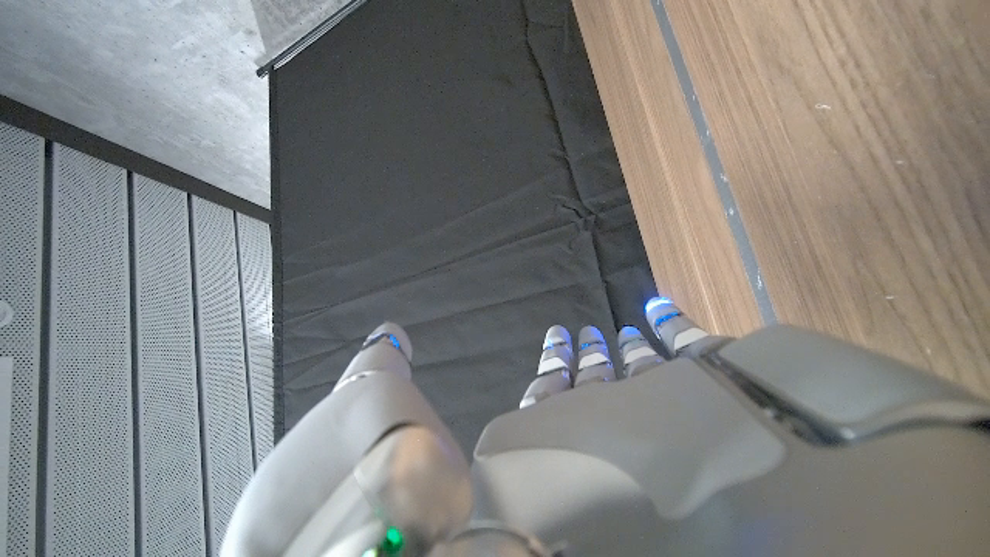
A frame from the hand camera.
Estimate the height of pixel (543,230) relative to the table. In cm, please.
13.8cm
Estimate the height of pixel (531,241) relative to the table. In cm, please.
16.5cm
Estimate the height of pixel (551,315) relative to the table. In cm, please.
16.1cm
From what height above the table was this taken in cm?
12.8cm
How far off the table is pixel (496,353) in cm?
28.0cm
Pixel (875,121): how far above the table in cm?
0.0cm
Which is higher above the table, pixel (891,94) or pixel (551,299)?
pixel (551,299)
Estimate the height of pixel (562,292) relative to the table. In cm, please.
13.0cm
